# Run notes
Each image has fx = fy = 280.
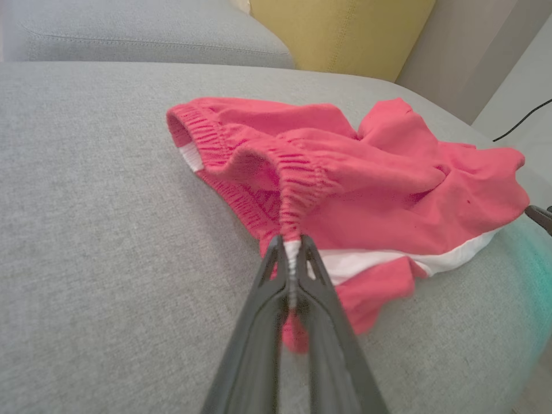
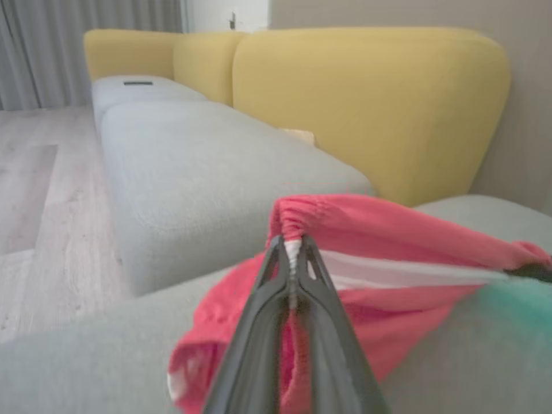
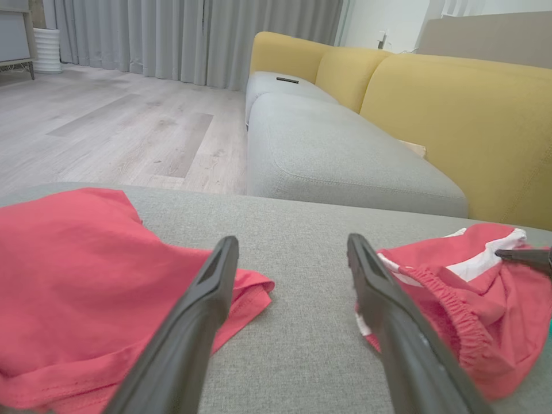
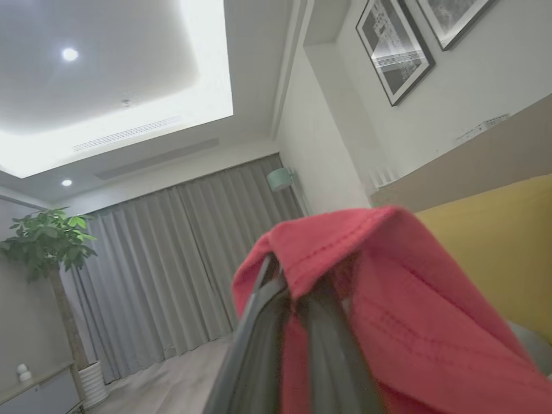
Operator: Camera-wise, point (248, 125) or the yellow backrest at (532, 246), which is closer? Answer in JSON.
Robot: {"result": "yellow backrest at (532, 246)"}
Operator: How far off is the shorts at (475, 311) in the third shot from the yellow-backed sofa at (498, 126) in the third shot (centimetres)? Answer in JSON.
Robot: {"result_cm": 76.2}
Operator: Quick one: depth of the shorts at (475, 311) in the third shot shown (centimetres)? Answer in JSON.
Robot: {"result_cm": 17.4}
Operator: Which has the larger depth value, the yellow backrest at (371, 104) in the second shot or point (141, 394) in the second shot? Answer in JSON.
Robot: {"result": "yellow backrest at (371, 104) in the second shot"}
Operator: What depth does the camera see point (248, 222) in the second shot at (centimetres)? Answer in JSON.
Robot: {"result_cm": 51.4}
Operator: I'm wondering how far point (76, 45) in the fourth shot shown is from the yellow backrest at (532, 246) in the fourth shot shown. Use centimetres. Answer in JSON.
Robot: {"result_cm": 279.2}
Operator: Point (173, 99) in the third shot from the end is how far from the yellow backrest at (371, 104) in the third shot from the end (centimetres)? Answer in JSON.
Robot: {"result_cm": 99.6}
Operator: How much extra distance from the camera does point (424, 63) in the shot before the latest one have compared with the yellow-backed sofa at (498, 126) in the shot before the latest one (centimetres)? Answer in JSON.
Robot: {"result_cm": 40.7}
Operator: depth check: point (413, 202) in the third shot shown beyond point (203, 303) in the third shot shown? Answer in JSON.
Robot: {"result": true}
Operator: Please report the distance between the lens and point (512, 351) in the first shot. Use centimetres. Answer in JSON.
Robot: {"result_cm": 19.0}
